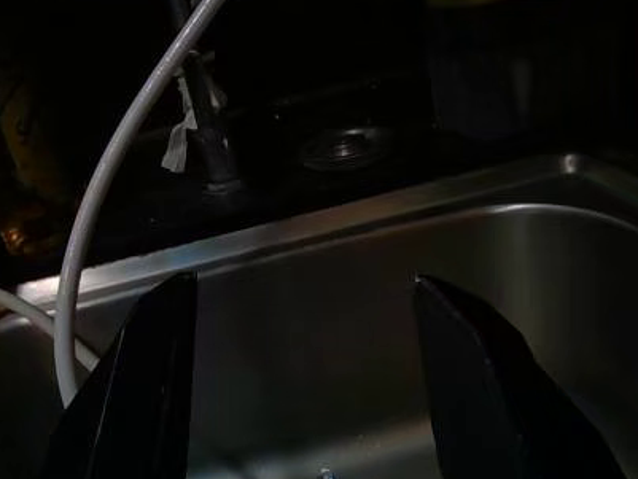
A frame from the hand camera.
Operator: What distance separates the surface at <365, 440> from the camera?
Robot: Roughly 509 mm from the viewpoint.
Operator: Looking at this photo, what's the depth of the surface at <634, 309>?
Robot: Looks like 409 mm.
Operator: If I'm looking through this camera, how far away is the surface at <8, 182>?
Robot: The surface at <8, 182> sits about 435 mm away.
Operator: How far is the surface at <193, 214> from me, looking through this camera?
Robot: Roughly 472 mm.
